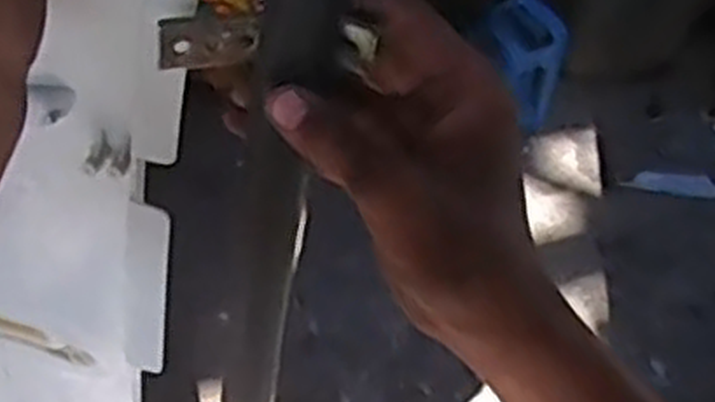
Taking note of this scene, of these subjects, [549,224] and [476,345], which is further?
[549,224]

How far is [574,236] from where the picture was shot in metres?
1.979

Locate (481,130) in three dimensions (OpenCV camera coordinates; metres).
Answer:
(0.044, -0.026, 0.368)

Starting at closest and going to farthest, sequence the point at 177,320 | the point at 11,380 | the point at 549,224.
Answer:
the point at 177,320, the point at 11,380, the point at 549,224

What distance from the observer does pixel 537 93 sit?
195.5 cm

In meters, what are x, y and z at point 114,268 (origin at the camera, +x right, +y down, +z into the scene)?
(-0.123, 0.035, 0.505)

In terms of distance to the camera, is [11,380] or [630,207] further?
[630,207]

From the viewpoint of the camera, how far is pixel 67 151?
45.3cm

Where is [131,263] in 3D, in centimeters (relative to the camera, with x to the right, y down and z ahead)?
(-11.3, 3.1, 49.9)

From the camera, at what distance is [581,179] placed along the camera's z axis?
199.9 centimetres

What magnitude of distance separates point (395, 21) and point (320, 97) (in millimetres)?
41

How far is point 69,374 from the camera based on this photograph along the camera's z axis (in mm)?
589

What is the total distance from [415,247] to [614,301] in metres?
1.661

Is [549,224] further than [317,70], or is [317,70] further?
[549,224]

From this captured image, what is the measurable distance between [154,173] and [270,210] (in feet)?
0.183

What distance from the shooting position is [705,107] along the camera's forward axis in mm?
2040

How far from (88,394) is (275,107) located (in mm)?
309

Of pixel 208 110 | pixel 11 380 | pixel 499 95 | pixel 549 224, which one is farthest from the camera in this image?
pixel 549 224

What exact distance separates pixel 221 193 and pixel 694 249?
1.652m

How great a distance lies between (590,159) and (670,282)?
26.5 centimetres

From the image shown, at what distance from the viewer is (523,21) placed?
1.874 metres

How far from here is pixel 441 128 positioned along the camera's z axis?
374mm

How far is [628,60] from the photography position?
200.7 cm
